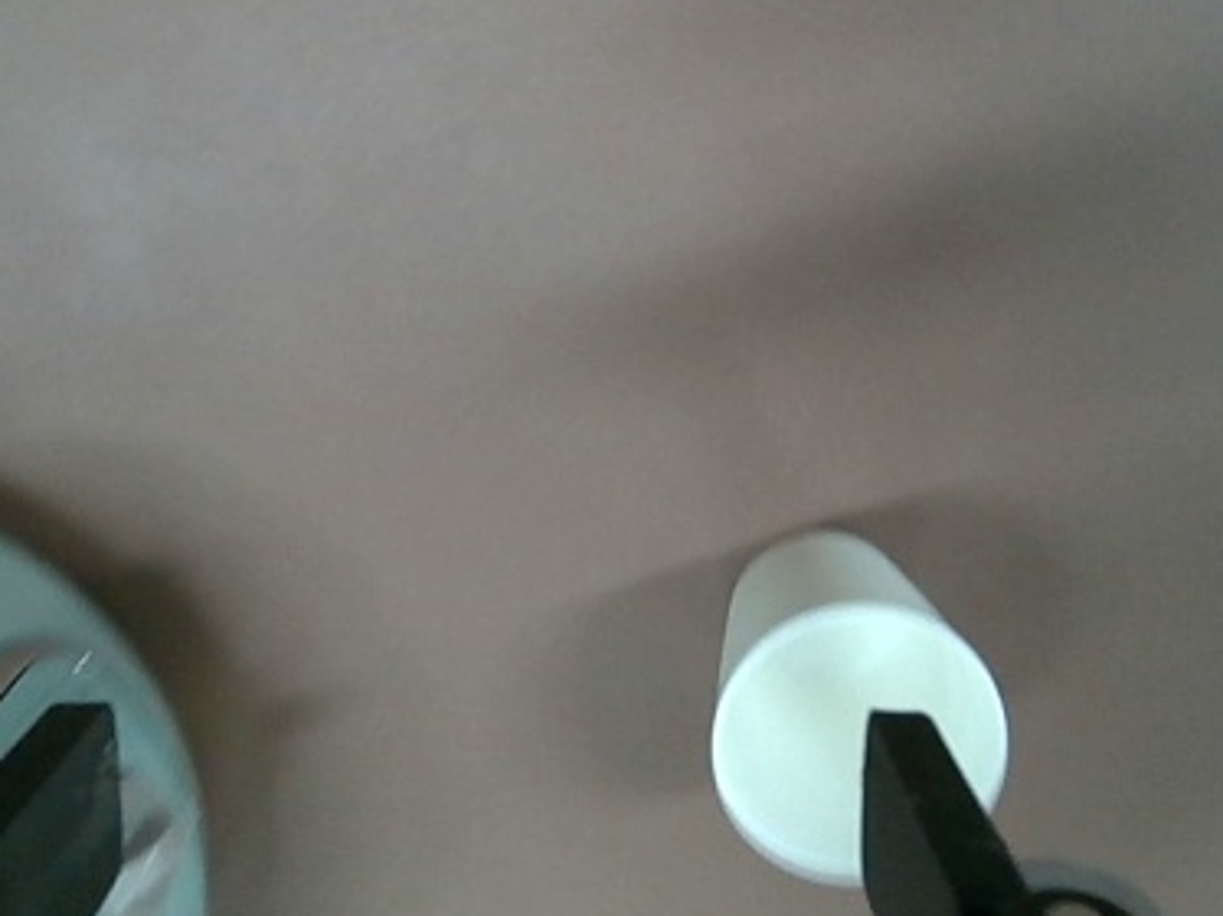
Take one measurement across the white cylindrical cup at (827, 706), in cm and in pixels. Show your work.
Actual span ≈ 7.1 cm
Endpoints: (714, 772), (955, 633)
Apparent span = √((955 - 714)² + (772 - 633)²) = 278 px
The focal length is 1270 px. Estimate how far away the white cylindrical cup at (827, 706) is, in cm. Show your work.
Distance = focal length × actual span / apparent span = 1270 × 7.1 / 278 = 32.4 cm
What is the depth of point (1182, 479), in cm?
39.5
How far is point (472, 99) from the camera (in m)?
0.386
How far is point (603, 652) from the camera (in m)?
0.417
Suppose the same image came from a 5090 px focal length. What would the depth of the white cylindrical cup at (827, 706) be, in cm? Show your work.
Distance = focal length × actual span / apparent span = 5090 × 7.1 / 278 = 130.0 cm
